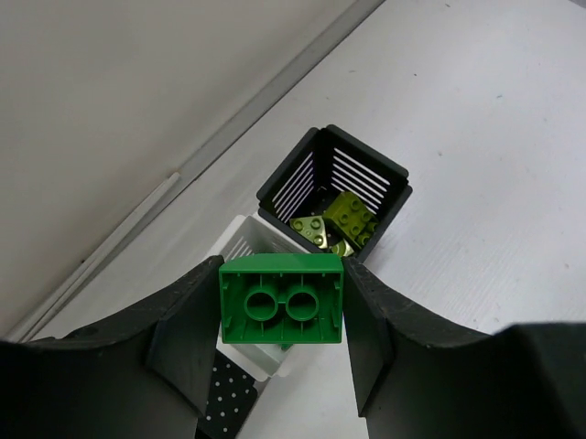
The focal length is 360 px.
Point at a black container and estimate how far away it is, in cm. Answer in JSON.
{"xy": [366, 174], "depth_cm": 27.6}
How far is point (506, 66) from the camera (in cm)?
39.3
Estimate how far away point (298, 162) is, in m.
0.27
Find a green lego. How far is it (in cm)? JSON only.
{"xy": [280, 315], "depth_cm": 13.7}
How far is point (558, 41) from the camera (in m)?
0.40
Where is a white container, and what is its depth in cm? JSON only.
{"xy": [240, 245], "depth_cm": 26.5}
